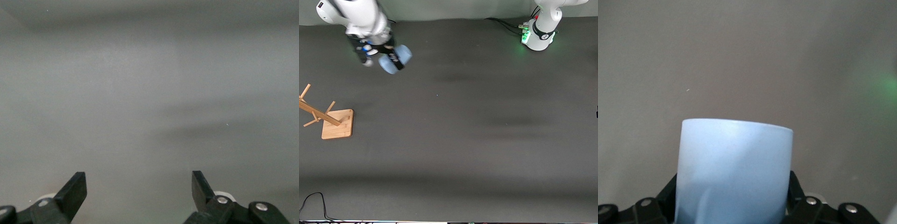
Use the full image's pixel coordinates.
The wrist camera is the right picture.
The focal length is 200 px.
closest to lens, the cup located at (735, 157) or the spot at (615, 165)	the cup located at (735, 157)
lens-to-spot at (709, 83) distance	49 centimeters
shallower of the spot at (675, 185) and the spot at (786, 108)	the spot at (675, 185)
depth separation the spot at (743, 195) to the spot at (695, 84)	38 centimeters
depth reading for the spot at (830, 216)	10 centimeters
